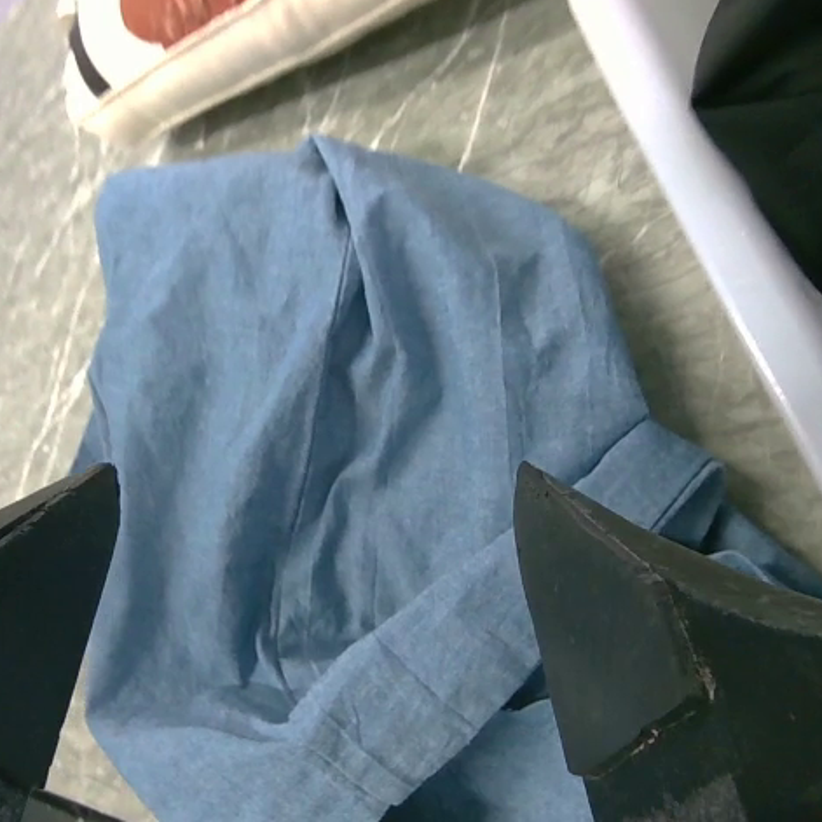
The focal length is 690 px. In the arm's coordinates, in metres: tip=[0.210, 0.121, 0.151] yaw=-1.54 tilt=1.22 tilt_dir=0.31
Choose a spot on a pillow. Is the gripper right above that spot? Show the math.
Pillow: pixel (161, 53)
Going straight down, the gripper lands at: (564, 525)
Gap right in the image ≈ -0.163 m
Gap up in the image ≈ 0.249 m
Image right, in the arm's axes = (cos(yaw), sin(yaw)) = (cos(-1.54), sin(-1.54)) = (0.031, -1.000)
Image up, in the arm's axes = (-sin(yaw), cos(yaw)) = (1.000, 0.031)
Move = gap right × image right + gap up × image up = -0.163 × (0.031, -1.000) + 0.249 × (1.000, 0.031) = (0.244, 0.171) m
New position = tip + move = (0.210, 0.121) + (0.244, 0.171) = (0.454, 0.292) m
Distance to move = √(0.244² + 0.171²) = 0.298 m
Lined up (within 0.02 m)? 0.298 ≥ 0.02, so no
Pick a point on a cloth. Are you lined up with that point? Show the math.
Cloth: pixel (348, 334)
Going straight down, the gripper lands at: (564, 525)
Gap right in the image ≈ -0.049 m
Gap up in the image ≈ 0.069 m
Image right, in the arm's axes = (cos(yaw), sin(yaw)) = (cos(-1.54), sin(-1.54)) = (0.031, -1.000)
Image up, in the arm's axes = (-sin(yaw), cos(yaw)) = (1.000, 0.031)
Move = gap right × image right + gap up × image up = -0.049 × (0.031, -1.000) + 0.069 × (1.000, 0.031) = (0.067, 0.051) m
New position = tip + move = (0.210, 0.121) + (0.067, 0.051) = (0.277, 0.172) m
Distance to move = √(0.067² + 0.051²) = 0.084 m
Lined up (within 0.02 m)? 0.084 ≥ 0.02, so no
